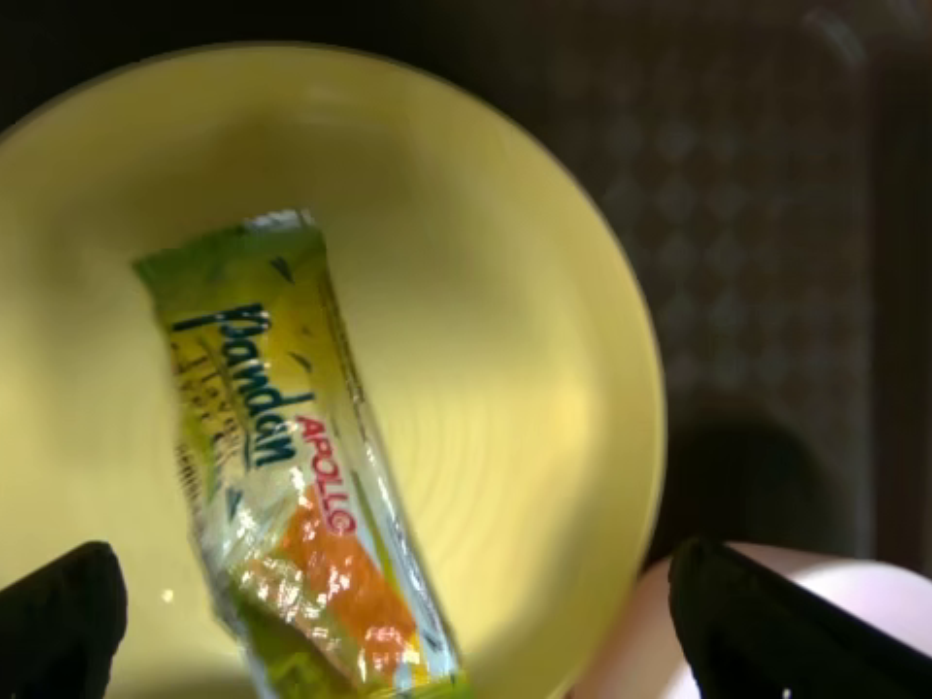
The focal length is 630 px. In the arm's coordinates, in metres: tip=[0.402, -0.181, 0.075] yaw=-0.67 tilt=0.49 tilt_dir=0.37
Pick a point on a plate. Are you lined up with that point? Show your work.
Plate: pixel (523, 369)
Going straight down, the gripper lands at: (320, 476)
Error right in the image ~ 0.056 m
Error up in the image ~ 0.026 m
Image right, in the arm's axes = (cos(yaw), sin(yaw)) = (cos(-0.67), sin(-0.67)) = (0.784, -0.621)
Image up, in the arm's axes = (-sin(yaw), cos(yaw)) = (0.621, 0.784)
Move = error right * image right + error up * image up = 0.056 * (0.784, -0.621) + 0.026 * (0.621, 0.784) = (0.060, -0.014) m
Target = tip + move = (0.402, -0.181) + (0.060, -0.014) = (0.462, -0.195) m
Length of the move = sqrt(0.060**2 + (-0.014)**2) = 0.062 m
Lined up (within 0.02 m)? 0.062 >= 0.02, so no
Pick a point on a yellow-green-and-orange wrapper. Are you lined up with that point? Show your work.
Yellow-green-and-orange wrapper: pixel (276, 466)
Going straight down, the gripper lands at: (320, 476)
Error right in the image ~ -0.011 m
Error up in the image ~ 0.003 m
Image right, in the arm's axes = (cos(yaw), sin(yaw)) = (cos(-0.67), sin(-0.67)) = (0.784, -0.621)
Image up, in the arm's axes = (-sin(yaw), cos(yaw)) = (0.621, 0.784)
Move = error right * image right + error up * image up = -0.011 * (0.784, -0.621) + 0.003 * (0.621, 0.784) = (-0.007, 0.009) m
Target = tip + move = (0.402, -0.181) + (-0.007, 0.009) = (0.395, -0.172) m
Length of the move = sqrt((-0.007)**2 + 0.009**2) = 0.011 m
Lined up (within 0.02 m)? 0.011 < 0.02, so yes
